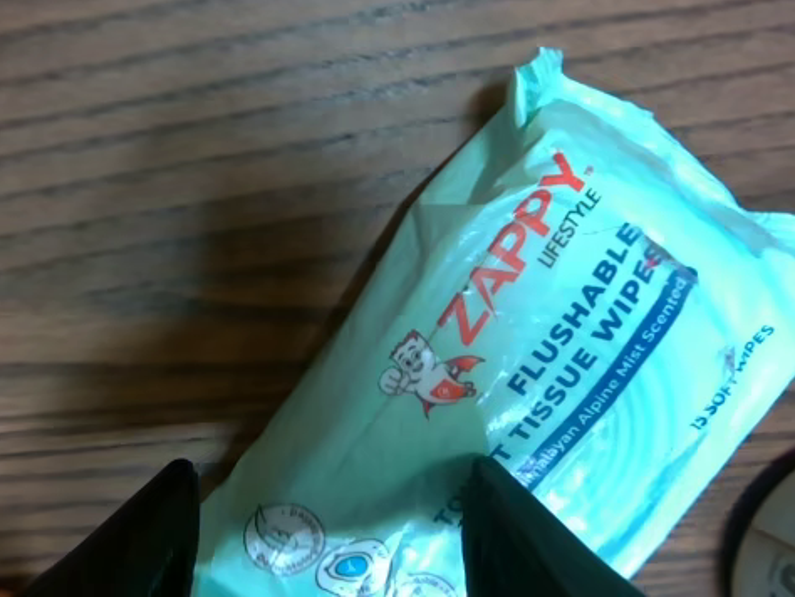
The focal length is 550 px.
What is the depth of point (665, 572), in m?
0.128
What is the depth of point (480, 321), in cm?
8.8
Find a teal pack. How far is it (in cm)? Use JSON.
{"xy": [596, 312], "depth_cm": 8.8}
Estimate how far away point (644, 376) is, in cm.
9.0
